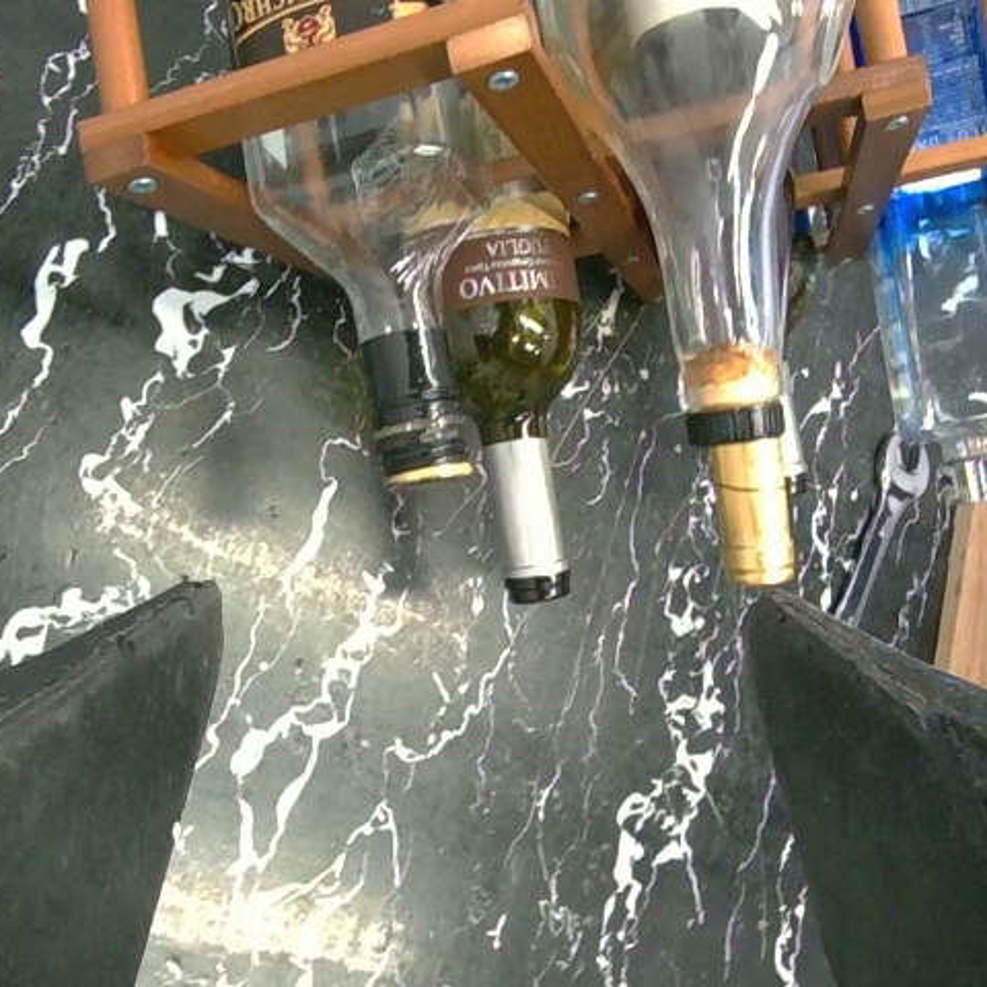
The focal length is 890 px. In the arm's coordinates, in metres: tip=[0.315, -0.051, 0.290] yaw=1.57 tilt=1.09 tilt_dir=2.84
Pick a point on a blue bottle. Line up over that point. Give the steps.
Blue bottle: pixel (957, 313)
Where the gripper would land: (176, 617)
Gap right in the picture: about 0.323 m
Gap up in the picture: about 0.147 m
Picture right, in the arm's axes = (cos(yaw), sin(yaw)) = (cos(1.57), sin(1.57)) = (0.001, 1.000)
Picture up, in the arm's axes = (-sin(yaw), cos(yaw)) = (-1.000, 0.001)
Move = gap right * picture right + gap up * picture up = 0.323 * (0.001, 1.000) + 0.147 * (-1.000, 0.001) = (-0.147, 0.323) m
New position = tip + move = (0.315, -0.051) + (-0.147, 0.323) = (0.168, 0.272) m
Distance to move = sqrt((-0.147)^2 + 0.323^2) = 0.355 m
Lined up to begin with (within 0.02 m)? 0.355 >= 0.02, so no
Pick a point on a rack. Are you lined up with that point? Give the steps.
Rack: pixel (471, 42)
Where the gripper would land: (176, 617)
Gap right in the picture: about 0.018 m
Gap up in the picture: about 0.134 m
Picture right, in the arm's axes = (cos(yaw), sin(yaw)) = (cos(1.57), sin(1.57)) = (0.001, 1.000)
Picture up, in the arm's axes = (-sin(yaw), cos(yaw)) = (-1.000, 0.001)
Move = gap right * picture right + gap up * picture up = 0.018 * (0.001, 1.000) + 0.134 * (-1.000, 0.001) = (-0.134, 0.018) m
New position = tip + move = (0.315, -0.051) + (-0.134, 0.018) = (0.181, -0.033) m
Distance to move = sqrt((-0.134)^2 + 0.018^2) = 0.135 m
Lined up (within 0.02 m)? 0.135 >= 0.02, so no
